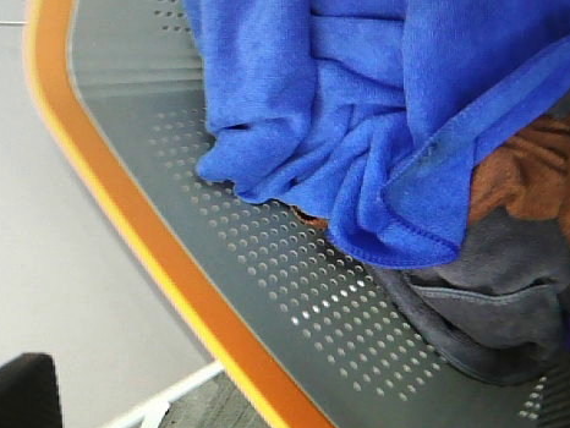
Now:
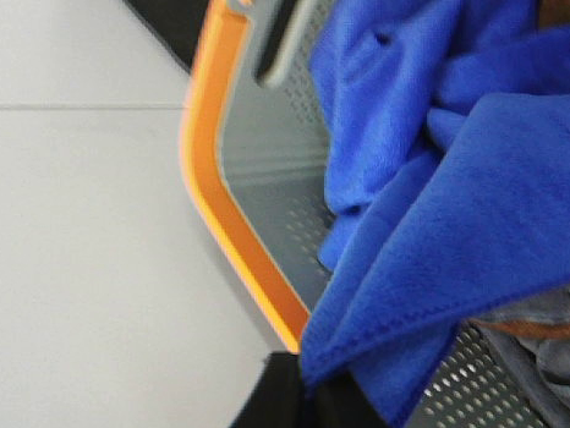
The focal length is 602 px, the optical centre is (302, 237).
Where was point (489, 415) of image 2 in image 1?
[356, 320]
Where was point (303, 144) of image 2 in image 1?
[168, 55]
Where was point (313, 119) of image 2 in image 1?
[176, 26]
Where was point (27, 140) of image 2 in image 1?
out of view
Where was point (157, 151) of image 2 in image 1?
[14, 69]
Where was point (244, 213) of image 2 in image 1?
[100, 126]
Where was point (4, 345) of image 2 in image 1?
out of view
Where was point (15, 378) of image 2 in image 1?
out of view
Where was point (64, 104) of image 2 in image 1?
out of view
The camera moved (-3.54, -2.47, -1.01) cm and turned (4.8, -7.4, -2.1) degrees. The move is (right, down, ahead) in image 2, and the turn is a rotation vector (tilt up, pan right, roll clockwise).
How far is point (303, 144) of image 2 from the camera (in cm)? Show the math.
Same point in image 1: (168, 55)
Lens distortion: small
With the camera's turn undone = (168, 55) rotated by (-4.8, 7.4, 2.1) degrees = (255, 109)
Disparity in x = 255 - 303 = -48 px
Pixels from centre = 255 - 302 = -47 px
Depth = (focal length * move right - pixels from centre * move ahead) / disparity = (602 * (-3.54) - (-47) * (-1.01)) / (-48) = (-2131.08 - 47.47) / (-48) = -2178.55 / (-48) = 45.4 cm
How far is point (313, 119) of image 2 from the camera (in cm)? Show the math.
Same point in image 1: (176, 26)
Lens distortion: small
With the camera's turn undone = (176, 26) rotated by (-4.8, 7.4, 2.1) degrees = (264, 81)
Disparity in x = 264 - 313 = -49 px
Pixels from centre = 264 - 302 = -38 px
Depth = (focal length * move right - pixels from centre * move ahead) / disparity = (602 * (-3.54) - (-38) * (-1.01)) / (-49) = (-2131.08 - 38.38) / (-49) = -2169.46 / (-49) = 44.3 cm
